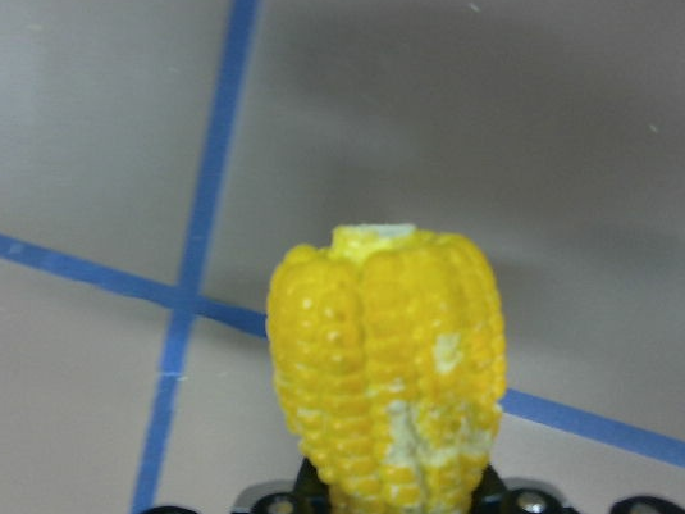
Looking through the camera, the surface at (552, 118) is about 19.7 centimeters away.
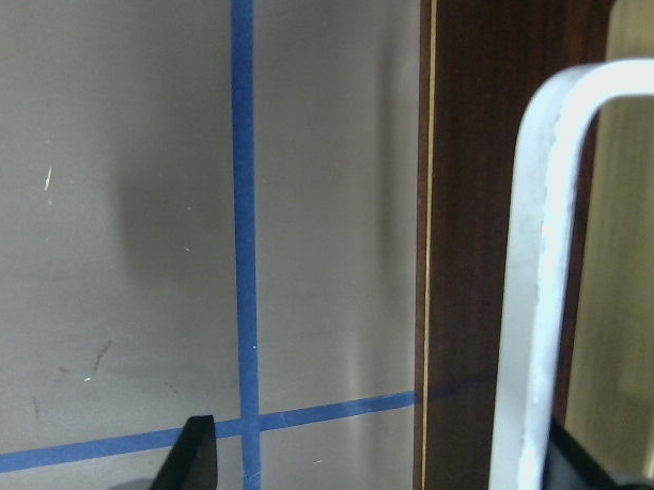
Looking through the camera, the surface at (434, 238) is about 26.9 centimeters away.
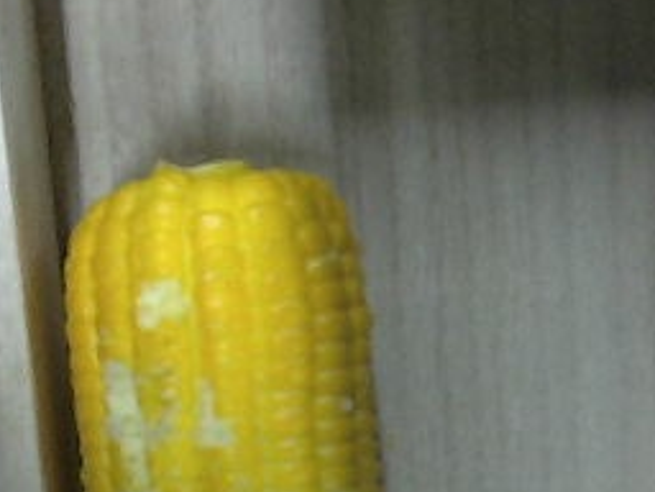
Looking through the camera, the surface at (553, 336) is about 21.9 centimeters away.
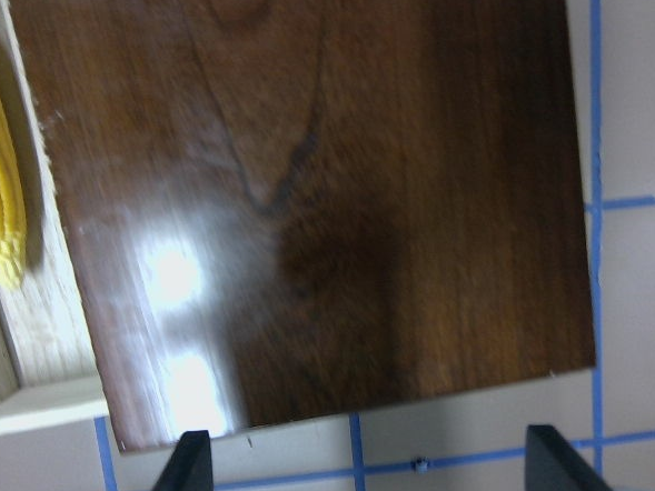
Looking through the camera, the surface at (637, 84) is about 47.3 centimeters away.
